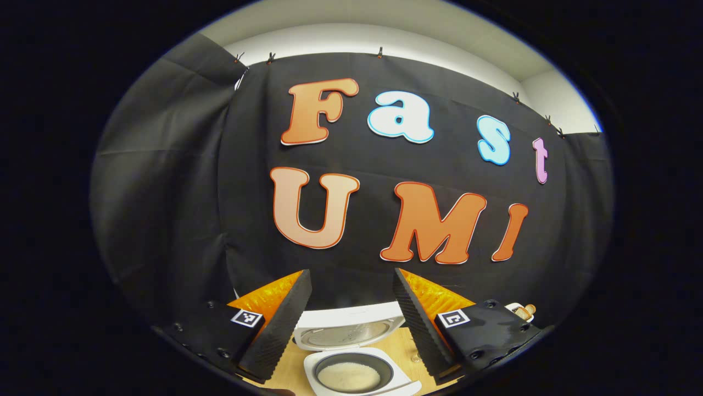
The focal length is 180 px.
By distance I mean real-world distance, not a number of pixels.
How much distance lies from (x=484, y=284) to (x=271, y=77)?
4.683ft

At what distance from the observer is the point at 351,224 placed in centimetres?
55.4

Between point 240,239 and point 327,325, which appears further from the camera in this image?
point 240,239

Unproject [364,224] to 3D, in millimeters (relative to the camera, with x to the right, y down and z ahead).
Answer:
(41, 93, 547)

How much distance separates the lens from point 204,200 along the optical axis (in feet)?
1.735

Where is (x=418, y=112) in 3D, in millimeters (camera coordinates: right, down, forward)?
(232, -340, 512)

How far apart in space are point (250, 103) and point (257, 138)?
21.5 centimetres

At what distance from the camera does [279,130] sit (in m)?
0.572

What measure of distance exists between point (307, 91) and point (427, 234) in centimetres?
72.8

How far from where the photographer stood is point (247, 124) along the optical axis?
0.589 meters

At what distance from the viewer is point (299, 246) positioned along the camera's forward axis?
0.598 meters

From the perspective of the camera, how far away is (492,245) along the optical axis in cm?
50.8

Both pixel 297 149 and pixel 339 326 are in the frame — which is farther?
pixel 297 149

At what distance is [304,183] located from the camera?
56.7 centimetres

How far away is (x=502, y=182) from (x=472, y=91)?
457 millimetres

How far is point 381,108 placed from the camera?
1.723 feet

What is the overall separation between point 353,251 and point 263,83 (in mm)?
899

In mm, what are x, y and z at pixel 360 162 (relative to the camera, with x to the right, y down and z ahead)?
(25, -129, 539)

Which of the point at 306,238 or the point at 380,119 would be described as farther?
the point at 306,238

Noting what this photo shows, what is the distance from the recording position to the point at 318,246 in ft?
1.899

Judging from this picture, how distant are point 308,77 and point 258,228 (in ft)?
2.431
